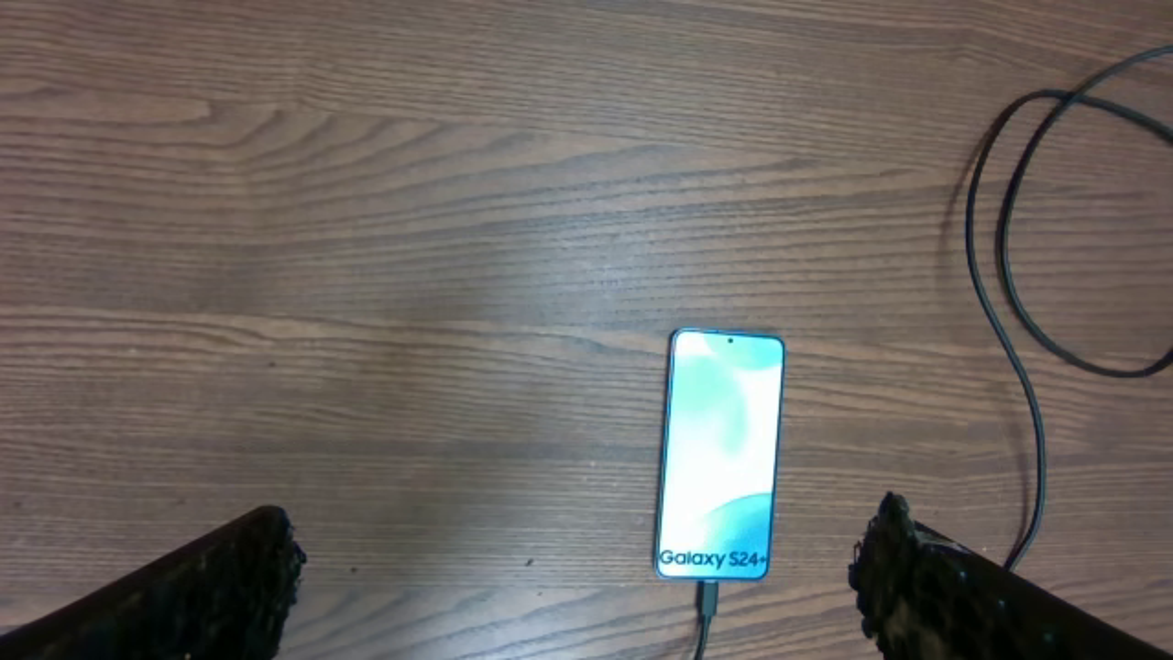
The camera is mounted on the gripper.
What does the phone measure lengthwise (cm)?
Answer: 15.6
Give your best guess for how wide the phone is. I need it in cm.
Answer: 7.5
